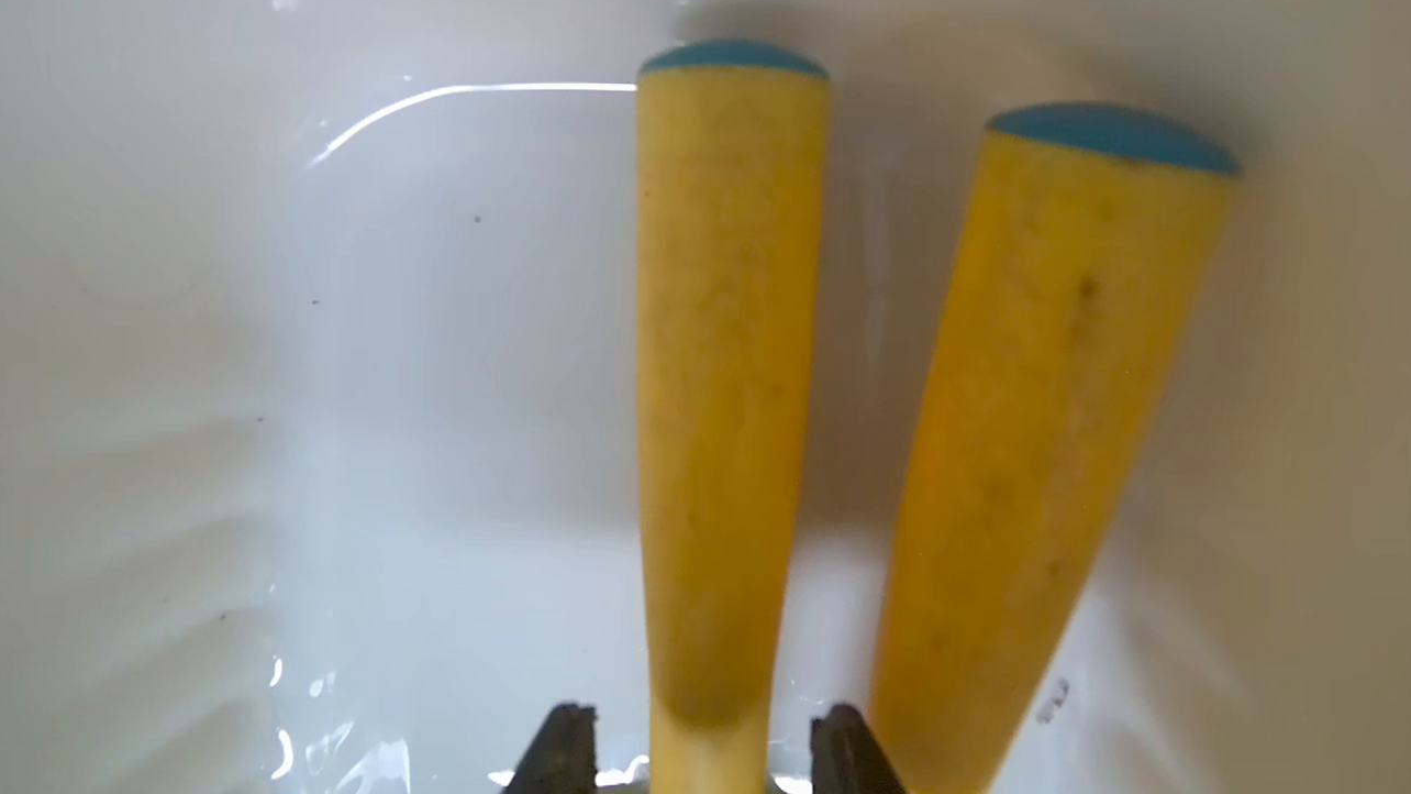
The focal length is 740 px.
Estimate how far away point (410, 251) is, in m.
0.116
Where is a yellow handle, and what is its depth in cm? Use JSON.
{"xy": [729, 101], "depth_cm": 8.2}
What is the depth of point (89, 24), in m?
0.075
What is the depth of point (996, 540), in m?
0.088
